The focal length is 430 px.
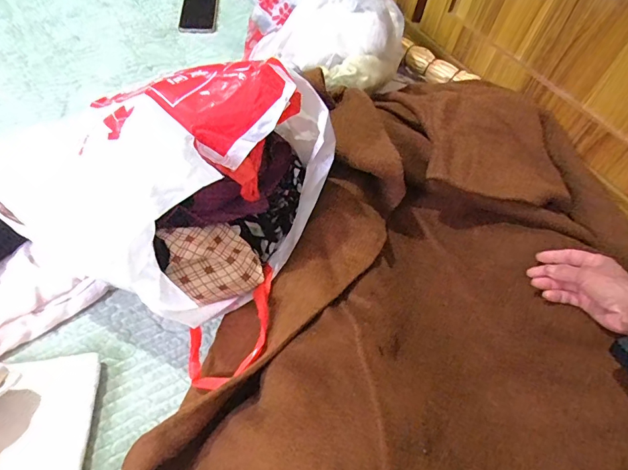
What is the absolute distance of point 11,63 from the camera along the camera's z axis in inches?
29.44

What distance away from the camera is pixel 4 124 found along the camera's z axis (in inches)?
25.87

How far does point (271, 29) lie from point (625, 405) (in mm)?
686

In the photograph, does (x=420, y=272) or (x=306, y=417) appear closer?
(x=306, y=417)

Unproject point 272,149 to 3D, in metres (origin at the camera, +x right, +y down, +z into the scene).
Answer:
(-0.049, -0.102, 0.509)

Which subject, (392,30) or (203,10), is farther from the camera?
(203,10)

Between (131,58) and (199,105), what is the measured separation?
500mm

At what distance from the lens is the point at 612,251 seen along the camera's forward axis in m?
0.660

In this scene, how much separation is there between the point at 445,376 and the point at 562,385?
11.9 cm

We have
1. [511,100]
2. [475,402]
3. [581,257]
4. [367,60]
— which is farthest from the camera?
[511,100]

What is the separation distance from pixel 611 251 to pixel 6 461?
0.802 metres

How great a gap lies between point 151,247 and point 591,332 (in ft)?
1.599

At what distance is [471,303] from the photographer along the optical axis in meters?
0.569

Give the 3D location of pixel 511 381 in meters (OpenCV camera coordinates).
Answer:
(0.222, 0.165, 0.492)

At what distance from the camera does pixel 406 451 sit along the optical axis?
0.359 metres

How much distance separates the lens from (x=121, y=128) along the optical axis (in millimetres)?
367

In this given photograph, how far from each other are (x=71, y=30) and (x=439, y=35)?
2.352 feet

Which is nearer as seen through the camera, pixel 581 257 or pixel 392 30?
pixel 581 257

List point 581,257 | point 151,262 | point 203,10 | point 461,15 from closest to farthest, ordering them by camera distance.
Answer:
point 151,262
point 581,257
point 461,15
point 203,10

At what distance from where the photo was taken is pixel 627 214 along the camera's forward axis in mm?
664

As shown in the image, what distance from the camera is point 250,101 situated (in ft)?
1.306

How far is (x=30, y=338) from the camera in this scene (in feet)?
1.556

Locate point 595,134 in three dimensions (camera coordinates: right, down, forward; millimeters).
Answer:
(444, -159, 683)
